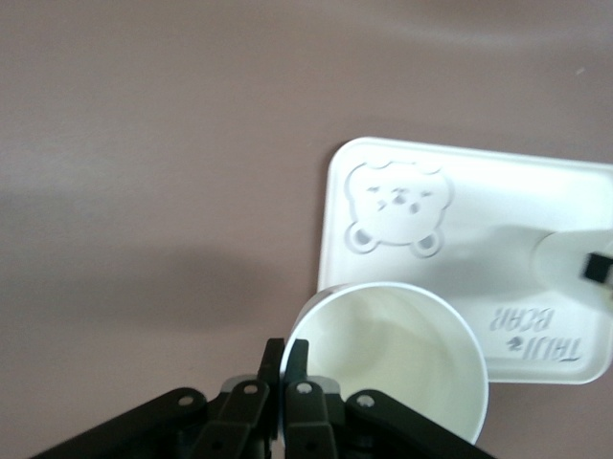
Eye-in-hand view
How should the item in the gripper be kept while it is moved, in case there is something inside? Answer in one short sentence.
Keep it upright and move it slowly so nothing spills.
How much depth separates the point at (393,353) from the tray at (497,219)?
15.6 cm
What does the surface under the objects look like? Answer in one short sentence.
It is a plain, smooth, brownish-grey surface.
Guess how far pixel (109,354) is from the lens.
32.6 cm
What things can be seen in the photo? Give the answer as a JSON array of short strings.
["black gripper", "white cup", "white tray with a bear design", "white object with a black tip"]
